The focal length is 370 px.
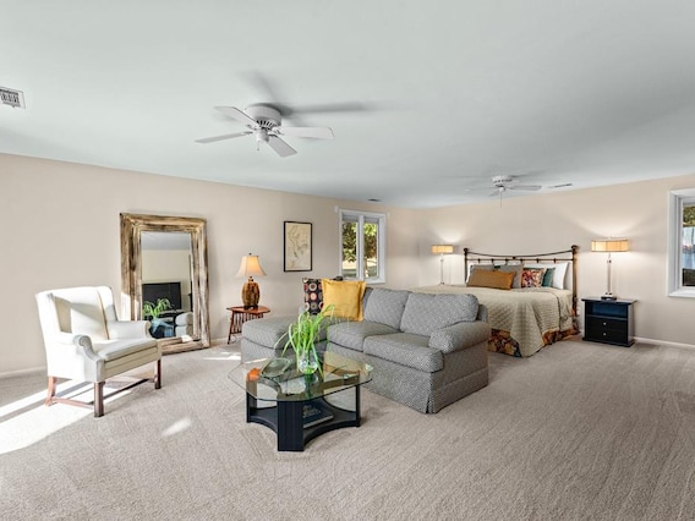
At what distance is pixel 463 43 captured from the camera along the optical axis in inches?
75.3

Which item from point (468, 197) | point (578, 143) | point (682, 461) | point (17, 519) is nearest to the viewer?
point (17, 519)

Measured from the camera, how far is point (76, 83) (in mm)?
2326

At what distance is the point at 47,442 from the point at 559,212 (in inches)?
281

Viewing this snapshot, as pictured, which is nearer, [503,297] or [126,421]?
[126,421]

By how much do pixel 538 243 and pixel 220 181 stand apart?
17.9 ft

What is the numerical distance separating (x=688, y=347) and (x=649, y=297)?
2.54ft

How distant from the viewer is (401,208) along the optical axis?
26.5 feet

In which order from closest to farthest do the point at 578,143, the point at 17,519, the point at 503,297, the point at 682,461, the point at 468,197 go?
the point at 17,519
the point at 682,461
the point at 578,143
the point at 503,297
the point at 468,197

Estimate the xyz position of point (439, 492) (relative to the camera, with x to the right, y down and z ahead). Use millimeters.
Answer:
(512, 1287, 2037)

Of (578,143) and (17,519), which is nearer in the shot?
(17,519)

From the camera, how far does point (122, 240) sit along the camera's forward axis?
4583mm

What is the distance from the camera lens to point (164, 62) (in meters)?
2.09

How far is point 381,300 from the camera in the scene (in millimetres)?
4400

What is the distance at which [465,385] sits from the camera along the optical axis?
11.0 feet

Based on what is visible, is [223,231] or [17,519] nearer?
[17,519]

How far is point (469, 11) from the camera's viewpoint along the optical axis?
5.44 ft

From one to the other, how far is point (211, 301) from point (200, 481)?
3.48 metres

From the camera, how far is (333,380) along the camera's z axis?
2668 millimetres

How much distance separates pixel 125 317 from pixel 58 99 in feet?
9.43

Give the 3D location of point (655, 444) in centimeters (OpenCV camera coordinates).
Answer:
(211, 126, 252)

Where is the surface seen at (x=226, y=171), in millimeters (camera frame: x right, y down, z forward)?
(-1571, -1155, 4768)

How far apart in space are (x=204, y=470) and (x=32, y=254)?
3.46 m
